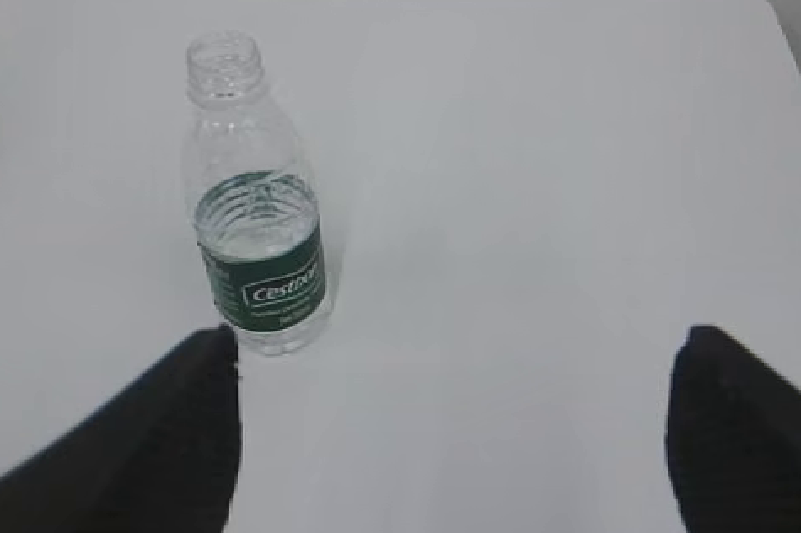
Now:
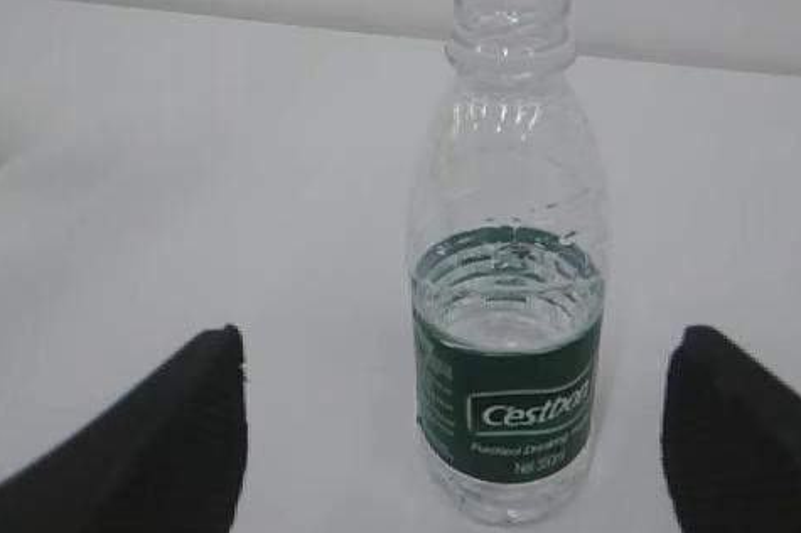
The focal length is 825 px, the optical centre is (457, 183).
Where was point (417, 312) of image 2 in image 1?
[201, 243]
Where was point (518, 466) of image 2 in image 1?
[282, 319]
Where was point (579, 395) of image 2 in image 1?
[311, 272]
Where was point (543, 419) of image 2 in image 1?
[291, 290]
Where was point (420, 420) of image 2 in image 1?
[216, 304]
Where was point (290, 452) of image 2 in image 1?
[129, 340]
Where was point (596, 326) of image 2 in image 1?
[316, 227]
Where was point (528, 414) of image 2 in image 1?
[281, 289]
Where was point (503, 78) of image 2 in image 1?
[228, 108]
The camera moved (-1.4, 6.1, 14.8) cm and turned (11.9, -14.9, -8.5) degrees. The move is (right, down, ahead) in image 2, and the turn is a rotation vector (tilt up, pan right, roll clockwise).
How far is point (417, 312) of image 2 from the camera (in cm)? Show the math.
Same point in image 1: (201, 243)
Lens distortion: small
With the camera's turn undone = (201, 243) rotated by (-11.9, 14.9, 8.5) degrees = (400, 391)
Parallax in y = 391 - 312 = 79 px
Pixels from centre = 391 - 183 = 208 px
Depth = (focal length × move down - pixels from centre × move ahead) / parallax = (825 × 6.1 - 208 × 14.8) / 79 = (5032.5 - 3078.4) / 79 = 1954.1 / 79 = 24.7 cm
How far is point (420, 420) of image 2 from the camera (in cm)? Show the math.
Same point in image 1: (216, 304)
Lens distortion: small
With the camera's turn undone = (216, 304) rotated by (-11.9, 14.9, 8.5) degrees = (403, 456)
Parallax in y = 456 - 420 = 36 px
Pixels from centre = 456 - 183 = 273 px
Depth = (focal length × move down - pixels from centre × move ahead) / parallax = (825 × 6.1 - 273 × 14.8) / 36 = (5032.5 - 4040.4) / 36 = 992.1 / 36 = 27.6 cm
